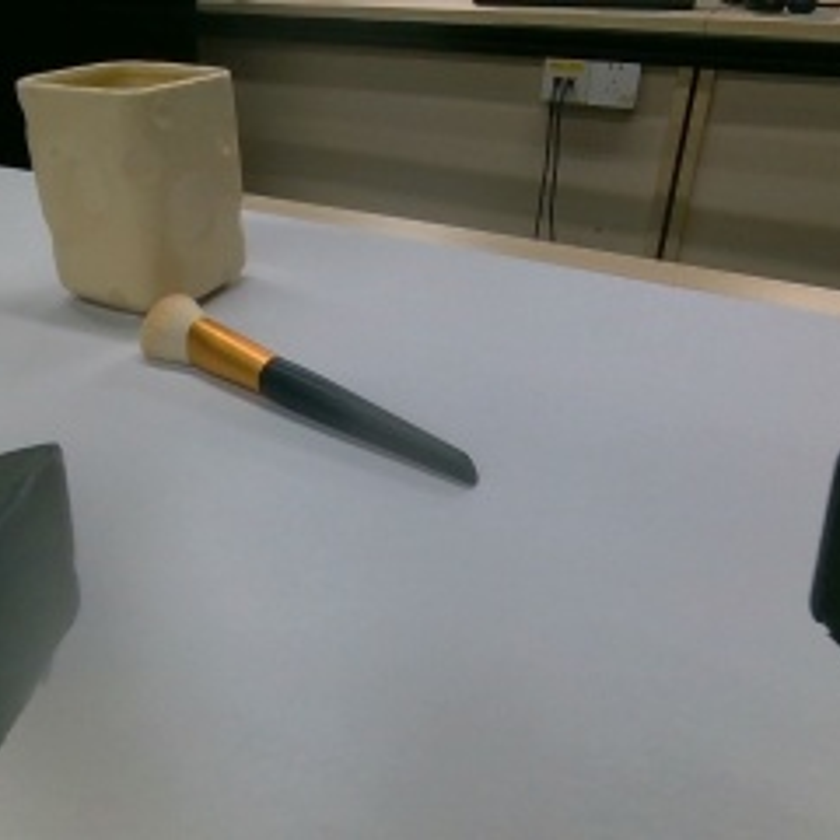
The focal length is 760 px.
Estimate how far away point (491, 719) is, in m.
0.183
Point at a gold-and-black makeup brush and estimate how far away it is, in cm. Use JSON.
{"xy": [187, 341], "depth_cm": 32.9}
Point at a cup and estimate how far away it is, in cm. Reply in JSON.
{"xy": [131, 120], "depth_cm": 32.7}
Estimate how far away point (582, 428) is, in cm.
29.5
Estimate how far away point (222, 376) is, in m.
0.324
